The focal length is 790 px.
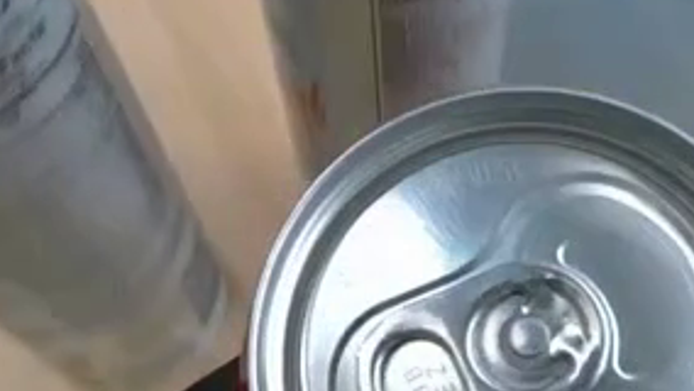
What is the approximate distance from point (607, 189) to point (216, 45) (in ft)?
0.785

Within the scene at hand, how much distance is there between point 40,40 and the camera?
0.137 m

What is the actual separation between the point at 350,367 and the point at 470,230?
20 mm

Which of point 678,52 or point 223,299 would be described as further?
point 678,52

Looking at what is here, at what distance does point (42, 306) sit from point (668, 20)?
1.680m

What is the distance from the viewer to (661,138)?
0.087 meters

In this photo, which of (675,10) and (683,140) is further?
(675,10)

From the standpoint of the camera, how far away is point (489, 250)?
8.5 centimetres

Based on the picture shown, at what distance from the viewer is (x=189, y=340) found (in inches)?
9.07

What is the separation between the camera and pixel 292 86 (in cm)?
19.1

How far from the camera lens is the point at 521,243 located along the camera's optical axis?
8.4 centimetres

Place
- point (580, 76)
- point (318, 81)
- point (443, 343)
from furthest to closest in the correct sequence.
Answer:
point (580, 76)
point (318, 81)
point (443, 343)

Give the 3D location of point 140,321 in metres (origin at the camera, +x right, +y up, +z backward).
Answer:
(-0.051, -0.032, -0.205)

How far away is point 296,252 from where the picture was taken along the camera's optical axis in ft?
0.289

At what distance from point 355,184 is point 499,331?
23 mm

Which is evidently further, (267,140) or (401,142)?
(267,140)

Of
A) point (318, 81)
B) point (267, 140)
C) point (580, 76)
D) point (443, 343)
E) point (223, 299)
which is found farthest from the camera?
point (580, 76)

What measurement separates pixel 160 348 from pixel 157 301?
21 millimetres

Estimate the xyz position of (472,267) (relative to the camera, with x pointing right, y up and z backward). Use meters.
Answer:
(0.014, -0.008, -0.084)

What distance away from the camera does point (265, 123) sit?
28.6 cm

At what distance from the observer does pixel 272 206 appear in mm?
269

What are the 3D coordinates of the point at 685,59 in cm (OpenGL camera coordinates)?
(70.1, 28.3, -157.4)

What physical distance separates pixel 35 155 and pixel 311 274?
0.266 ft
